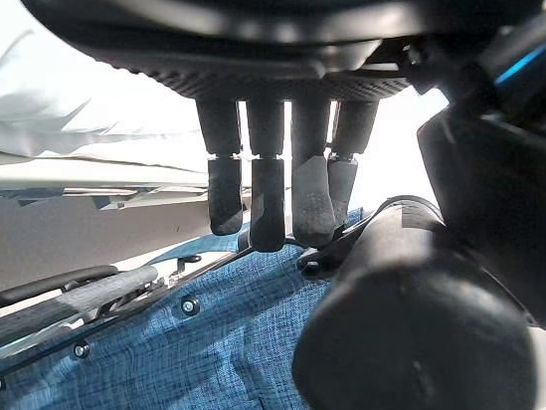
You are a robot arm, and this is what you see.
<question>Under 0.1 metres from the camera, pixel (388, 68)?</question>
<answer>yep</answer>
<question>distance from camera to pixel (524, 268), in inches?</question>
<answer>Estimated at 2.3 inches.</answer>
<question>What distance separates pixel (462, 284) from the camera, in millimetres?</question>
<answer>55 millimetres from the camera.</answer>
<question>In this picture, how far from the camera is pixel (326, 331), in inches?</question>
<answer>Close to 2.4 inches.</answer>
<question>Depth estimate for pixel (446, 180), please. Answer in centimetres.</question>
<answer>I'd estimate 6.4 centimetres.</answer>
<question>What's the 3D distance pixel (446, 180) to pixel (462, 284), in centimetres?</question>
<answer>About 2.3 centimetres apart.</answer>
